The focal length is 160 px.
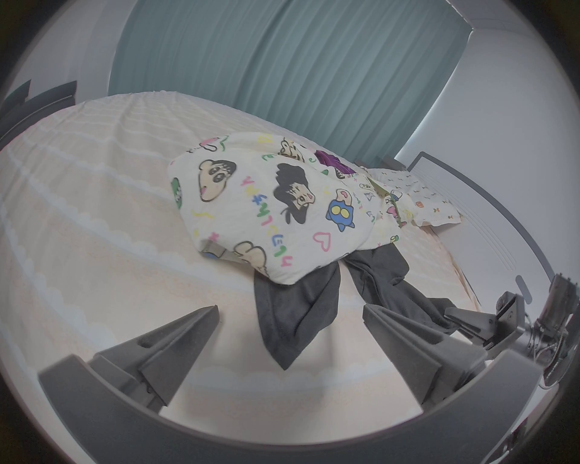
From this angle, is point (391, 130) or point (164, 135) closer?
point (164, 135)

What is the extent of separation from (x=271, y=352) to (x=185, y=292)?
7.7cm

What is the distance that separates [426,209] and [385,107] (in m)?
1.103

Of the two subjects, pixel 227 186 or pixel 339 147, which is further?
pixel 339 147

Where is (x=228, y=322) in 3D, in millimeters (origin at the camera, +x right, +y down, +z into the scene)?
(-45, 66, 100)

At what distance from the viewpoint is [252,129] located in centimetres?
52.4

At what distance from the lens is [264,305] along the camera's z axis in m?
0.116

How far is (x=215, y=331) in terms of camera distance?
0.092 meters

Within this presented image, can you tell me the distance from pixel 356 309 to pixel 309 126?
4.883ft

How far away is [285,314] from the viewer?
0.383ft

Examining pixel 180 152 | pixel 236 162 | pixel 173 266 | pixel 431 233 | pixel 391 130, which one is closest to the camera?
pixel 173 266

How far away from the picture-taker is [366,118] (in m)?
1.149

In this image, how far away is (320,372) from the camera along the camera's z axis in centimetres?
9.8

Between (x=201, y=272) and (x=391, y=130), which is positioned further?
(x=391, y=130)

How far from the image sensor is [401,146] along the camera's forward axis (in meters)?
1.288

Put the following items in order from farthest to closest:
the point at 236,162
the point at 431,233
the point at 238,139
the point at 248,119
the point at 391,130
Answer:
the point at 391,130, the point at 431,233, the point at 248,119, the point at 238,139, the point at 236,162

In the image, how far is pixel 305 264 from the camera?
0.396 feet

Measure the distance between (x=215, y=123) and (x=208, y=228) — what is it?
489 mm

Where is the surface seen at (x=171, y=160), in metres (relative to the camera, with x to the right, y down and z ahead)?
(-0.177, -0.108, 0.189)

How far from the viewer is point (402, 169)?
1.143 m

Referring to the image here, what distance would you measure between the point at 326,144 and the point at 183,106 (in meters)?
1.228

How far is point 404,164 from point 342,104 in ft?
2.580

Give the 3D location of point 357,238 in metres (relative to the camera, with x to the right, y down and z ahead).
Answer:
(0.077, 0.007, 0.167)
